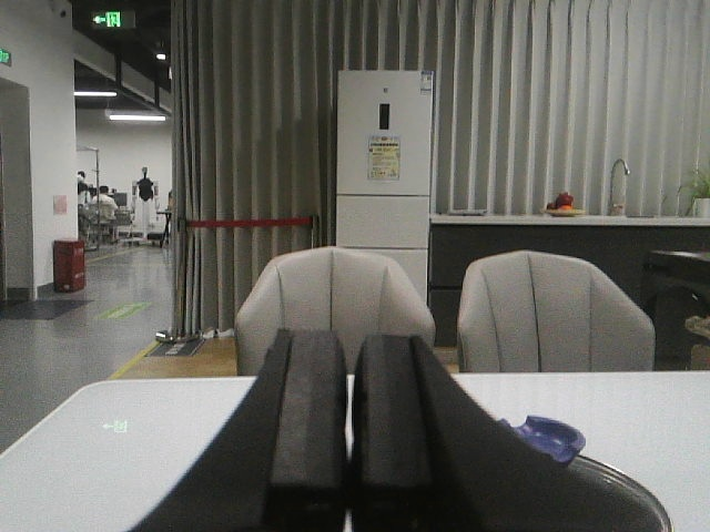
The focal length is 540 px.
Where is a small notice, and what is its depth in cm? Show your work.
Location: (383, 150)
Edges: (383, 135), (383, 180)
Span in pixels = 180 - 135 = 45 px
Actual span ≈ 26.1 cm
Depth = focal length * actual span / span in pixels = 540 * 26.1 / 45 = 313.2 cm
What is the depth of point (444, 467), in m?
0.077
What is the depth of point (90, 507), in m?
0.516
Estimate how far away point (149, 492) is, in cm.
54.1
